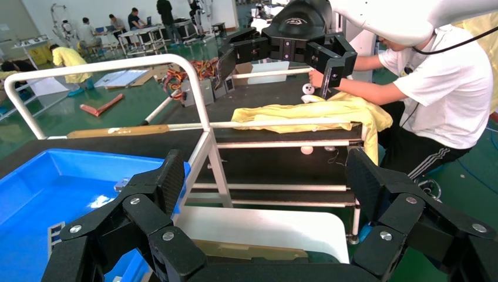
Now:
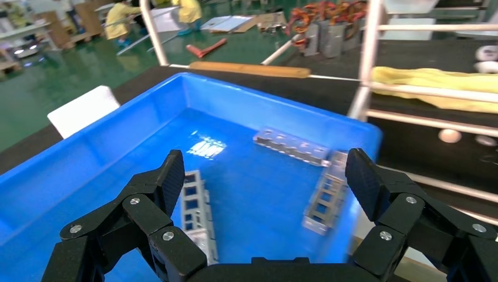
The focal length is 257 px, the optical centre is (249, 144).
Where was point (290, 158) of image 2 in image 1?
hidden
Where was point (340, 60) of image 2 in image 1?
[213, 106]
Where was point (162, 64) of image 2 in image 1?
[39, 138]
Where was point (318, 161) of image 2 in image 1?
hidden
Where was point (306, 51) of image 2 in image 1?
[185, 103]
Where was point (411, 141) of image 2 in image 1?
[283, 159]
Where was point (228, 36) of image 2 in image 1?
[125, 90]
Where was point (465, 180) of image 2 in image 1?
[320, 180]
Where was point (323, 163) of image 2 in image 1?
hidden
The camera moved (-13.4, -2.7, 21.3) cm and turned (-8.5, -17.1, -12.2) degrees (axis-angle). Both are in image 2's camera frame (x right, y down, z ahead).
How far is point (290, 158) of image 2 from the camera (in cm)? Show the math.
In image 1: hidden, so can't triangulate
Depth by eye ≈ 39.5 cm
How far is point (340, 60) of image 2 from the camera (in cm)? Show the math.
In image 1: (213, 106)
Lens distortion: small
Without the rotation = (213, 106) rotated by (8.5, 17.1, 12.2) degrees = (303, 67)
Parallax in x = 303 − 340 = -37 px
Pixels from centre = 303 − 249 = 54 px
Depth = (focal length × move right − pixels from centre × move ahead) ÷ parallax = (257 × (-13.4) − 54 × 21.3) ÷ (-37) = (-3443.8 − 1150.2) ÷ (-37) = -4594 ÷ (-37) = 124.2 cm
